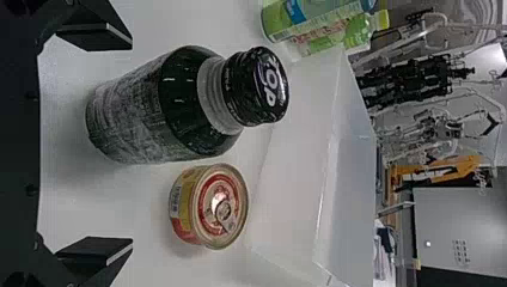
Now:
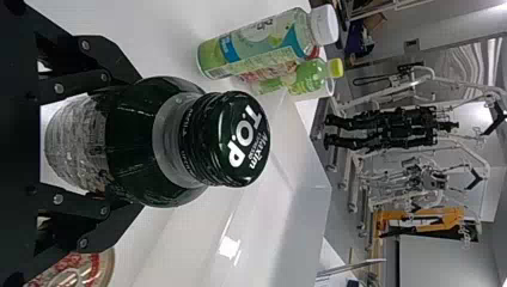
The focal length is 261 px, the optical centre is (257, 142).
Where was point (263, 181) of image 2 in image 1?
[318, 135]
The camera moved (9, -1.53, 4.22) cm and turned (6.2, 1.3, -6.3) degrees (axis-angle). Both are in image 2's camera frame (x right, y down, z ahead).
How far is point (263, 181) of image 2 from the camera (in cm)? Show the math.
In image 1: (318, 135)
Lens distortion: small
Corrected for the turn = (318, 135) rotated by (-6.2, -1.3, 6.3) degrees = (311, 170)
Disparity in x = 311 - 263 = 48 px
Pixels from centre = 311 - 257 = 54 px
Depth = (focal length * move right - pixels from centre * move ahead) / disparity = (261 * 9 - 54 * 4.22) / 48 = (2349 - 227.88) / 48 = 2121.12 / 48 = 44.2 cm
